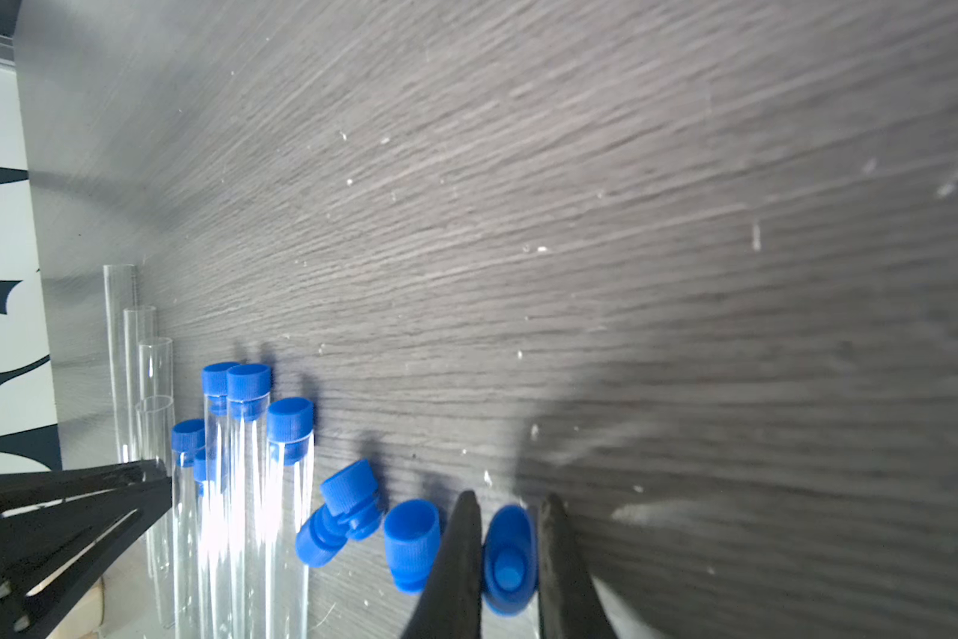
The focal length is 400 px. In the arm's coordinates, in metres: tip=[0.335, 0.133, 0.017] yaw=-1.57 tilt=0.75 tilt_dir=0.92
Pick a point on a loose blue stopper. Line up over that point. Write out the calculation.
Loose blue stopper: at (510, 560)
Spot straight below the gripper: (527, 511)
Error right in the picture ~ 0.006 m (measured parallel to the ground, though from here the point appears left of the landing spot)
Error up in the picture ~ 0.000 m
Picture right, in the arm's axes = (cos(yaw), sin(yaw)) = (cos(-1.57), sin(-1.57)) = (0.001, -1.000)
Picture up, in the arm's axes = (-sin(yaw), cos(yaw)) = (1.000, 0.001)
Move = error right * picture right + error up * picture up = 0.006 * (0.001, -1.000) + 0.000 * (1.000, 0.001) = (0.000, -0.006) m
Goal = tip + move = (0.335, 0.133) + (0.000, -0.006) = (0.335, 0.127) m
Length of the move = sqrt(0.000**2 + (-0.006)**2) = 0.006 m
Lined up before moving (within 0.02 m)? 0.006 < 0.02, so yes
